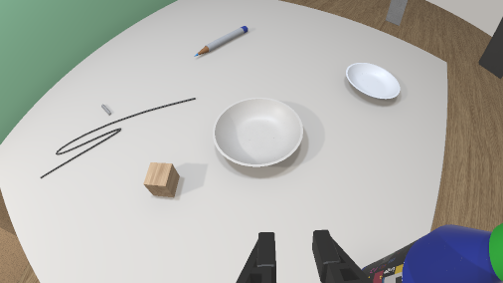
the bowl located at (257, 132) offset left or right of the gripper - Left: 24 millimeters
the cube horizontal side vs hand - Left
the bowl located at (373, 81) fingertip range - 380 millimeters
lateral correction for the bottle - Right
pixel (264, 95) horizontal side vs hand - Left
